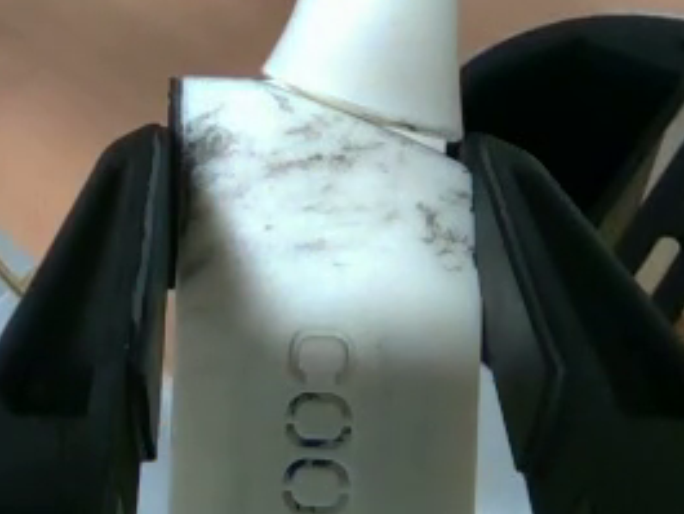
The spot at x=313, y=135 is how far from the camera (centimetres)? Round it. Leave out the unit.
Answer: 12
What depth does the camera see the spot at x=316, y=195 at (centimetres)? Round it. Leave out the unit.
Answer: 12
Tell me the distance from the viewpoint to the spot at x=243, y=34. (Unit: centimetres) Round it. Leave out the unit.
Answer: 61
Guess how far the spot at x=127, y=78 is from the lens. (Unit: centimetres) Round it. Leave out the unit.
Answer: 61
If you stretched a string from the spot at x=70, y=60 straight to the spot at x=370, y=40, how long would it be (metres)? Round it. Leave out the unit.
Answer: 0.56
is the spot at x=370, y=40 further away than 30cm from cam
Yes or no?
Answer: No
